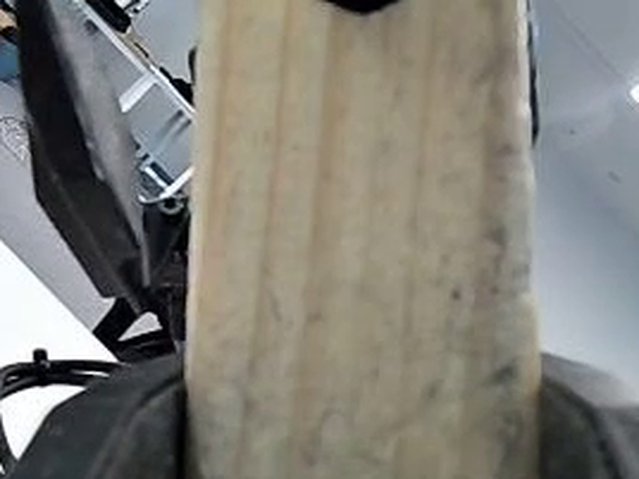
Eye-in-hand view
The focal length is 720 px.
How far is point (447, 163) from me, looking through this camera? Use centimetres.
Somewhere near 8.1 centimeters.
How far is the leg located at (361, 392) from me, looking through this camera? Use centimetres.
Somewhere near 7.8 centimeters.
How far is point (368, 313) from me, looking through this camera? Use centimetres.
Somewhere near 7.9 centimeters.
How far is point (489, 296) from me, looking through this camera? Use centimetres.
Somewhere near 7.8 centimeters.
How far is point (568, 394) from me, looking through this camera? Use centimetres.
Somewhere near 7.4 centimeters.
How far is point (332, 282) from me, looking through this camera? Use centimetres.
Somewhere near 8.0 centimeters.
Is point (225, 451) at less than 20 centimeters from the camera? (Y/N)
Y
